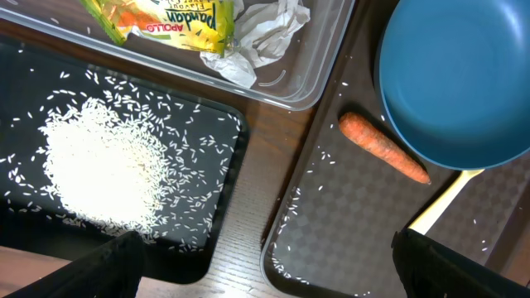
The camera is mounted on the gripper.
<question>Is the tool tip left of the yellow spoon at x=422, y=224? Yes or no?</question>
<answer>yes</answer>
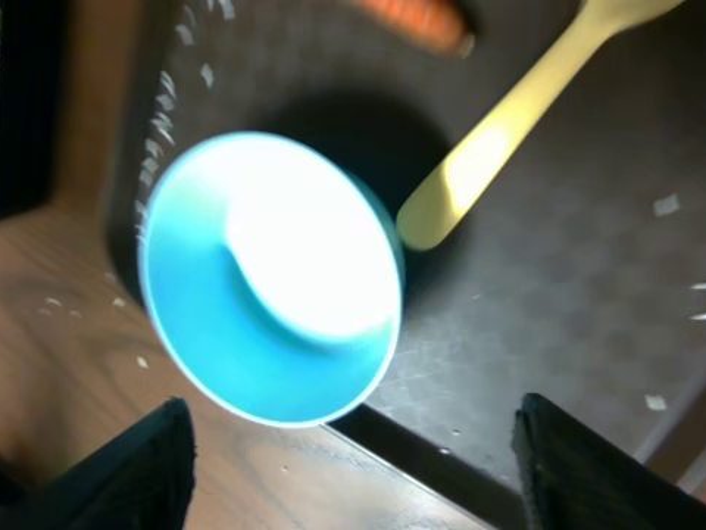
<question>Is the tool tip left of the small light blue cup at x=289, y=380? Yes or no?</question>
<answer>no</answer>
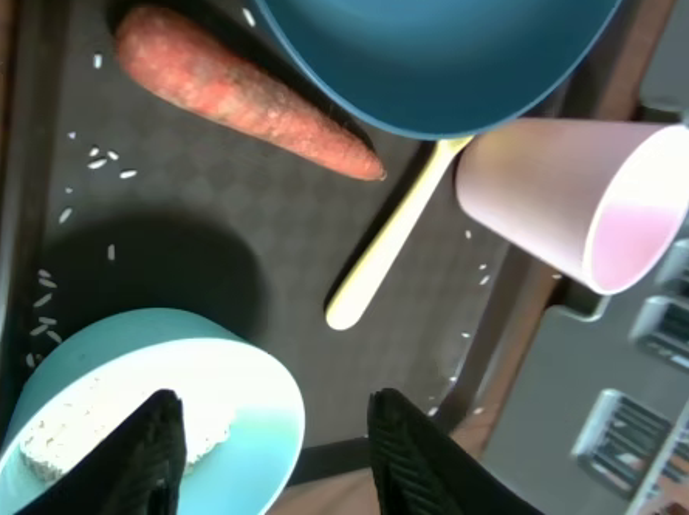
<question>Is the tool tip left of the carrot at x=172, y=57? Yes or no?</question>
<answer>no</answer>
